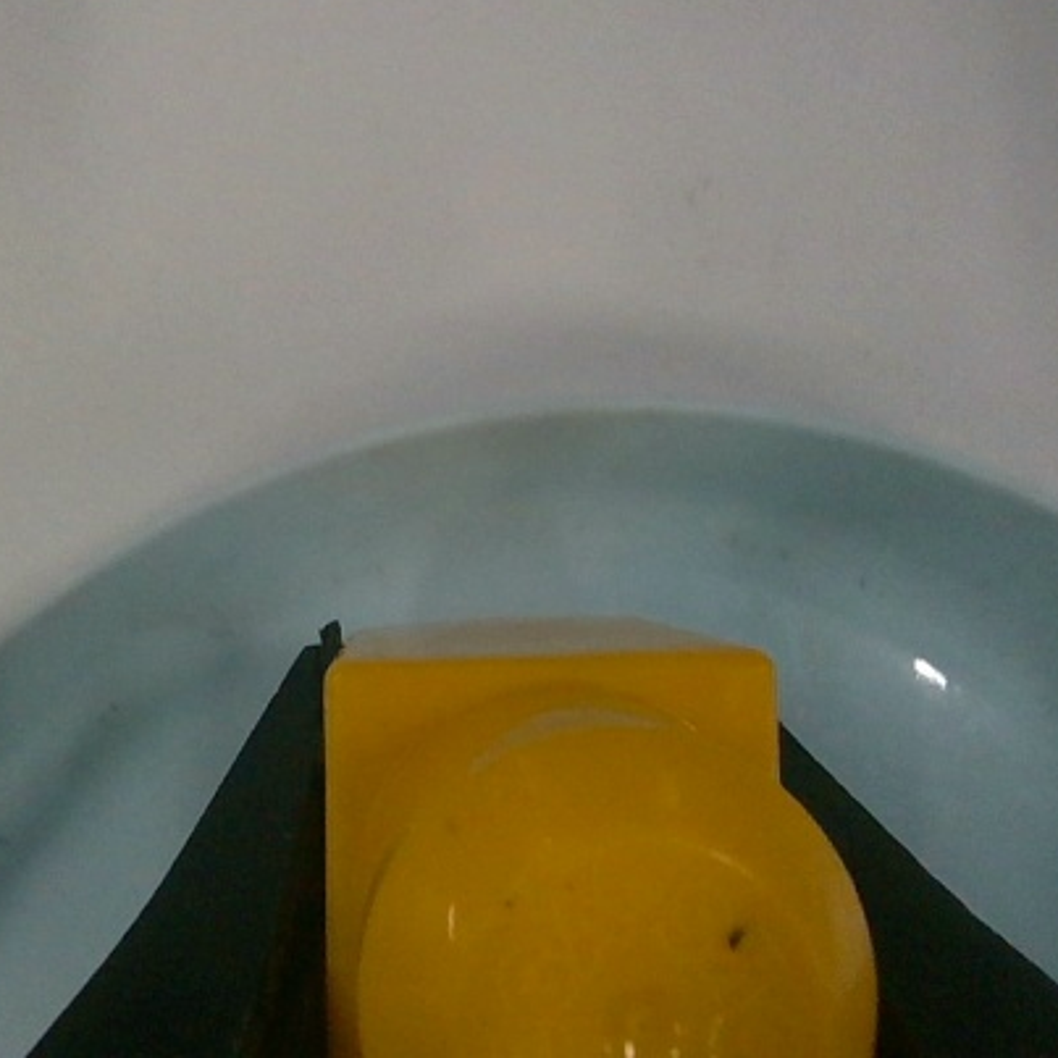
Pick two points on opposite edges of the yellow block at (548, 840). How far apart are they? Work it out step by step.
Physical span: about 3.2 cm
Endpoints: (326, 840), (825, 840)
Span in pixels = 825 - 326 = 499 px
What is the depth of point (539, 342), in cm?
13.0
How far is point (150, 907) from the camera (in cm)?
6.7
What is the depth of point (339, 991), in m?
0.07
